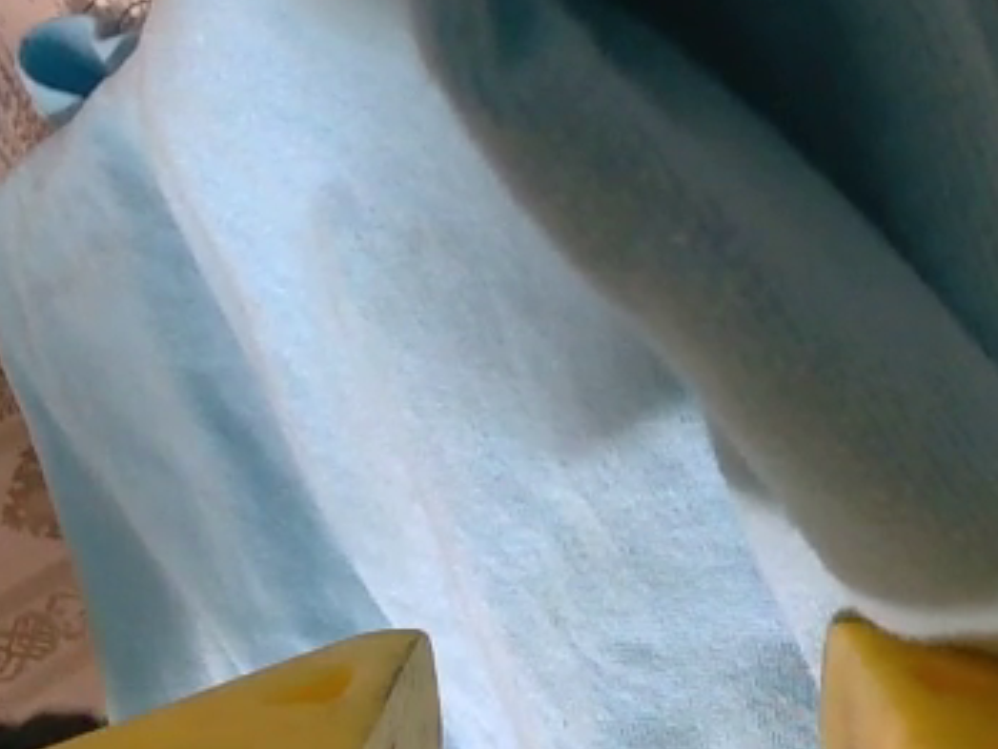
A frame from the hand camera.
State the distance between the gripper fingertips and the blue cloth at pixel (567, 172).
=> 46 mm
